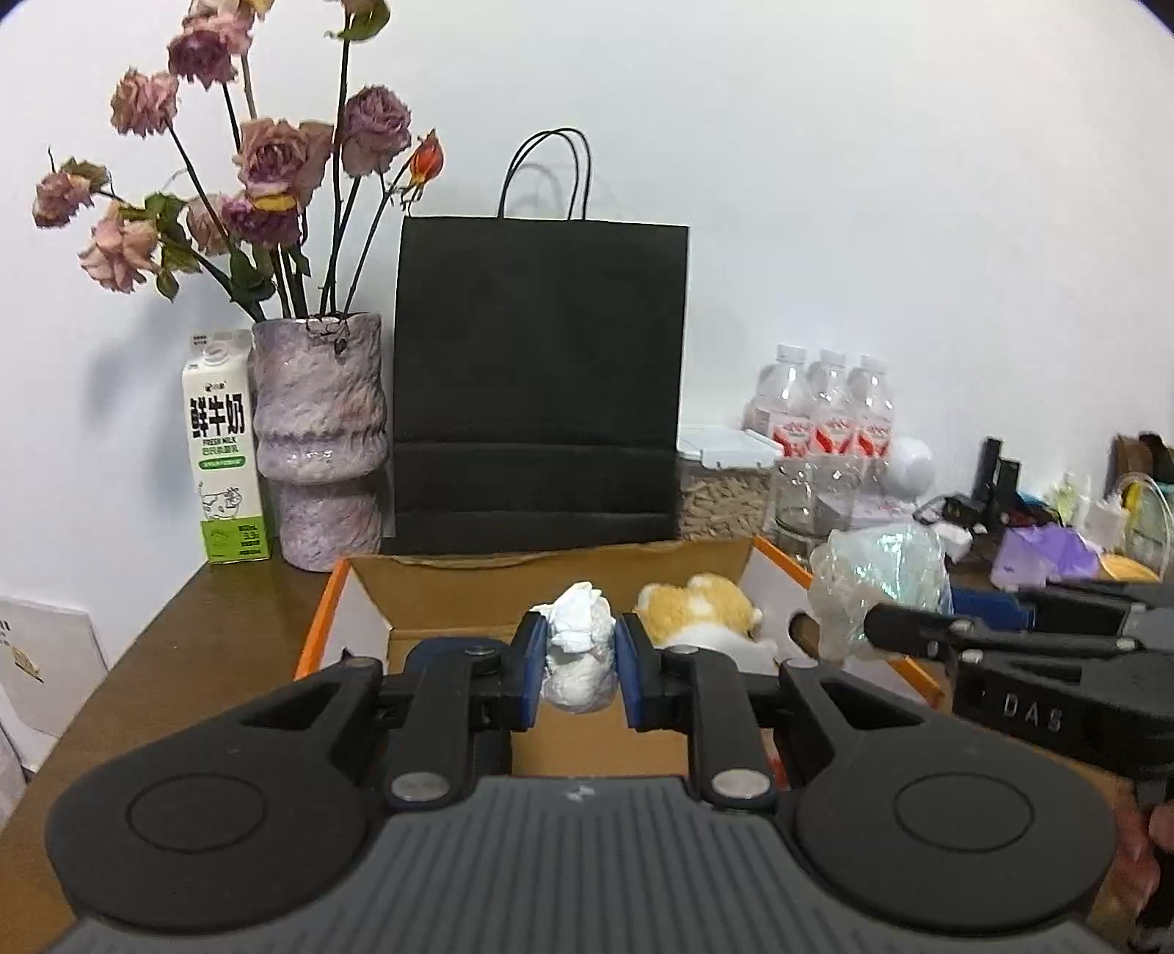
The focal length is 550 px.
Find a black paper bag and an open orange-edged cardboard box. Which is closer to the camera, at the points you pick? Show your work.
Black paper bag: at (540, 382), depth ≈ 47.4 cm
Open orange-edged cardboard box: at (323, 617), depth ≈ 29.4 cm
Comparison: 29.4 < 47.4
Closer: open orange-edged cardboard box
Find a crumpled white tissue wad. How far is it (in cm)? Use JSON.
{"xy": [580, 646], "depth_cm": 13.3}
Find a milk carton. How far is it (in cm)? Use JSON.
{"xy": [224, 456], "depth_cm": 46.0}
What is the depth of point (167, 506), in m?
0.559
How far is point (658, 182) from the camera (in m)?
0.526
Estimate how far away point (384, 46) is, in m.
0.427
